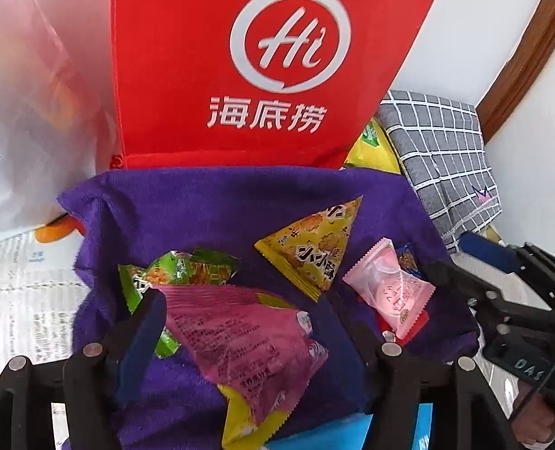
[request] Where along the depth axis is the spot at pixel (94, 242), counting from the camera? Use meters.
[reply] It's 0.159 m away.
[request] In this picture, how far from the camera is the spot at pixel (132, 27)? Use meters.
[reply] Looks like 0.109 m.
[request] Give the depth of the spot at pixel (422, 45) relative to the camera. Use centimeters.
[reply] About 30.8 cm.
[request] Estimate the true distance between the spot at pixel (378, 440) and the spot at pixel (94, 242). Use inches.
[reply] The distance is about 7.5 in.
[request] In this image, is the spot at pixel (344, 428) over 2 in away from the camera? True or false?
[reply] true
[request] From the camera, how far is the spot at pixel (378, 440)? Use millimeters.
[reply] It's roughly 45 mm from the lens.
